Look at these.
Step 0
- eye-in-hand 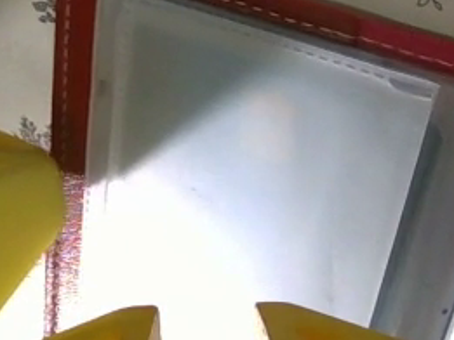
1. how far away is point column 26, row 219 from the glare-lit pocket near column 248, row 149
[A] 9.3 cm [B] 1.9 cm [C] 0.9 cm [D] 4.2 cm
[D] 4.2 cm
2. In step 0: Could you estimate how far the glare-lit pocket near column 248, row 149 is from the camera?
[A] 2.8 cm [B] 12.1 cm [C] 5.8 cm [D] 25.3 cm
[B] 12.1 cm
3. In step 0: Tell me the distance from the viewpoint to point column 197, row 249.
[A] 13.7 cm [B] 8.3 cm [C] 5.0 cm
[A] 13.7 cm
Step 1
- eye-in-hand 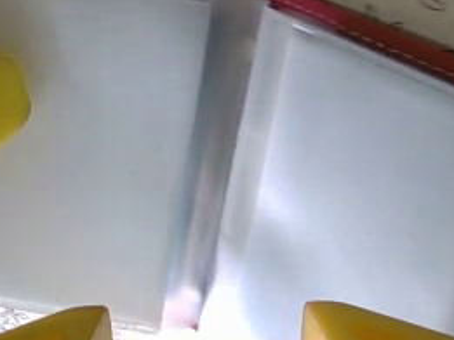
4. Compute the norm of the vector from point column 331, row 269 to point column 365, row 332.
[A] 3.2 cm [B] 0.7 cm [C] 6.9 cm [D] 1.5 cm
[C] 6.9 cm
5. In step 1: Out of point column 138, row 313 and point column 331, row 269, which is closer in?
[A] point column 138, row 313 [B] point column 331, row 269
[B] point column 331, row 269
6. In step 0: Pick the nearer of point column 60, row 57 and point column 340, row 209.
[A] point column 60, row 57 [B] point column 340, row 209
[B] point column 340, row 209
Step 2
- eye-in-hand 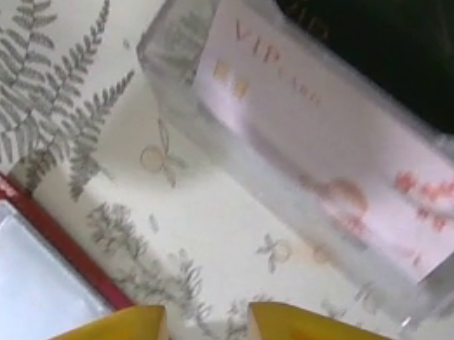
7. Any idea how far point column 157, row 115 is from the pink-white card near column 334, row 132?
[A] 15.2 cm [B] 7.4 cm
[B] 7.4 cm
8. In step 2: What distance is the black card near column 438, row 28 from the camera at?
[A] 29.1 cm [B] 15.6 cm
[B] 15.6 cm
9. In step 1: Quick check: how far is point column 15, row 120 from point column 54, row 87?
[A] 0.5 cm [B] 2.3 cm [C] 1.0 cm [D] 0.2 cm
[B] 2.3 cm
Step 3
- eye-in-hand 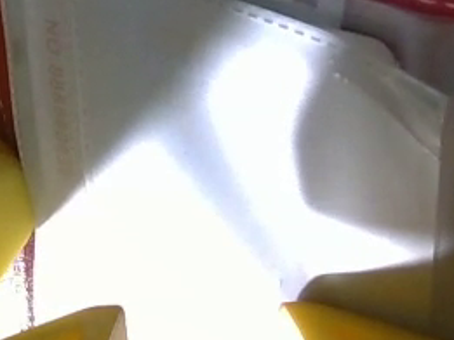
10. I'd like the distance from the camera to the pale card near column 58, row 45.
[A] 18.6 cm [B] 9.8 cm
[B] 9.8 cm
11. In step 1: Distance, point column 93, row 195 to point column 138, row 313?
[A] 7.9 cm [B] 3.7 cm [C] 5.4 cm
[B] 3.7 cm
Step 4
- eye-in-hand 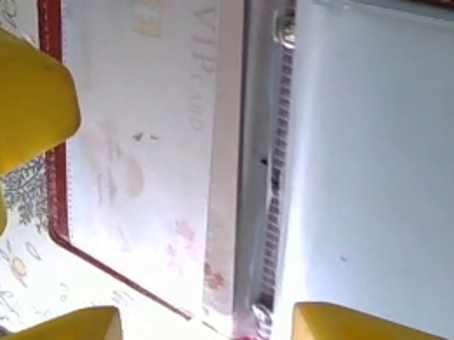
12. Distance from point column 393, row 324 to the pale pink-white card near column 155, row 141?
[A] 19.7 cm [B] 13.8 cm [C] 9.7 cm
[C] 9.7 cm
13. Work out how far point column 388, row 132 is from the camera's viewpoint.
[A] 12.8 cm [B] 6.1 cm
[A] 12.8 cm
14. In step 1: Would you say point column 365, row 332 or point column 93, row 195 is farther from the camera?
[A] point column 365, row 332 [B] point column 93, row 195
[B] point column 93, row 195
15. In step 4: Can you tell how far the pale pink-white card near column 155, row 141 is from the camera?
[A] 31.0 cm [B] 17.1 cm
[B] 17.1 cm
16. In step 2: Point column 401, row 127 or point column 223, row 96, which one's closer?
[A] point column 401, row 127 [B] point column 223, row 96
[A] point column 401, row 127
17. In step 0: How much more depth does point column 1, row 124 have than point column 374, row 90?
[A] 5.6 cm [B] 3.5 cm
[A] 5.6 cm
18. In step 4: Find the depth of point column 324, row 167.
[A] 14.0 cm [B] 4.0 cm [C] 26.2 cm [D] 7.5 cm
[A] 14.0 cm
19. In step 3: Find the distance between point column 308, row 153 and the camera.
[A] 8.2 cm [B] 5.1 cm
[A] 8.2 cm
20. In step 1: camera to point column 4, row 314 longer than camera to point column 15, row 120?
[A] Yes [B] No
[A] Yes
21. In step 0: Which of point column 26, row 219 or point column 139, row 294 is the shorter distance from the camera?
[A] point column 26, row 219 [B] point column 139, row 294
[A] point column 26, row 219
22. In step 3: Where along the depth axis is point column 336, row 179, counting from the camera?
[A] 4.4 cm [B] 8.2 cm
[B] 8.2 cm
